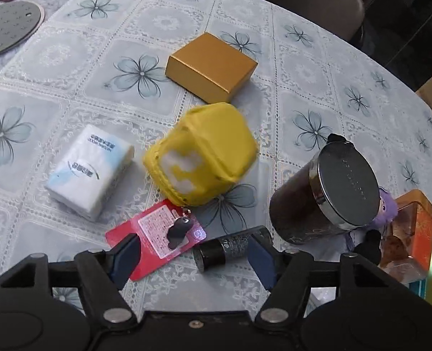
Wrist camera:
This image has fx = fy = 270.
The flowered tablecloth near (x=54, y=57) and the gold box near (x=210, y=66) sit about 8 in from each other.
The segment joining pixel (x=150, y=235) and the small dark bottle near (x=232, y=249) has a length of 3 in.
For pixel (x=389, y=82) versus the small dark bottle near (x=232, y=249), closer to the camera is the small dark bottle near (x=232, y=249).
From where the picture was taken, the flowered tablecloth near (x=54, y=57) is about 11 in away.
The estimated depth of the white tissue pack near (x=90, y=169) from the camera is 8 in.
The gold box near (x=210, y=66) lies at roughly 12 in from the camera.
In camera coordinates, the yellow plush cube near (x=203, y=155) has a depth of 8 in.
